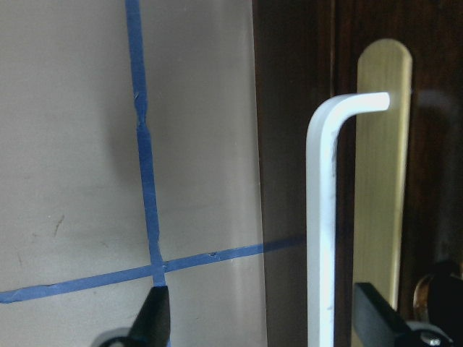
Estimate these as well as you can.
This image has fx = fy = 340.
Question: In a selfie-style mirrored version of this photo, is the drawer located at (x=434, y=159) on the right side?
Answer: no

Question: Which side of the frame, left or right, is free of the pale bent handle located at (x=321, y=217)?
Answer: left

